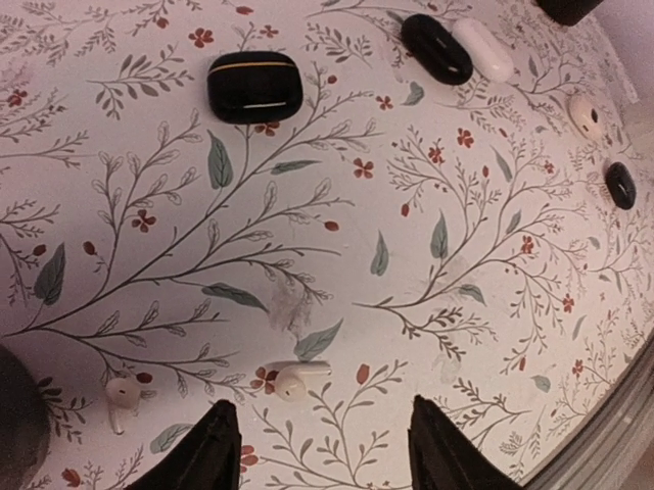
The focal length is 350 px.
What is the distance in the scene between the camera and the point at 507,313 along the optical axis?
0.22 meters

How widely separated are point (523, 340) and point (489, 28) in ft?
0.98

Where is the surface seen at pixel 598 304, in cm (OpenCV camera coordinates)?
(26.7, 6.3, 26.3)

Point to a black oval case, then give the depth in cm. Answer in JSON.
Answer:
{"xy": [436, 49], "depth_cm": 22.0}

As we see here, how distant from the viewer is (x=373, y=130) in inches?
8.38

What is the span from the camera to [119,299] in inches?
6.00

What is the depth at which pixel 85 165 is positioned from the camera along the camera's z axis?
15.7 cm

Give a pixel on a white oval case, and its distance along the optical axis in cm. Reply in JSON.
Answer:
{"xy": [482, 49], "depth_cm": 23.9}

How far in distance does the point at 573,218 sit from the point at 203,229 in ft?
1.02

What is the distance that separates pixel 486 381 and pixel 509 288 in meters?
0.07

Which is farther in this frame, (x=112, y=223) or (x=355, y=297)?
(x=355, y=297)

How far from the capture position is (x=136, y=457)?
0.14 metres

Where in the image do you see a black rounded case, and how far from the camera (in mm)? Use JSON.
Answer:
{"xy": [255, 87], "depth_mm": 172}

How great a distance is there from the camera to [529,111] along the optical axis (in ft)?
0.90

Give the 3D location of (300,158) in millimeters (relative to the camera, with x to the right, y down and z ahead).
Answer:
(-13, -47, 195)

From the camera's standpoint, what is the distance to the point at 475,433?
199 mm

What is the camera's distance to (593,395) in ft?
0.81

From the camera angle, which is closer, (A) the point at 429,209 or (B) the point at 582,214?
(A) the point at 429,209

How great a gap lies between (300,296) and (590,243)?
28.7cm

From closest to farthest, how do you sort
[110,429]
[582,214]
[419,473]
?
[419,473] → [110,429] → [582,214]
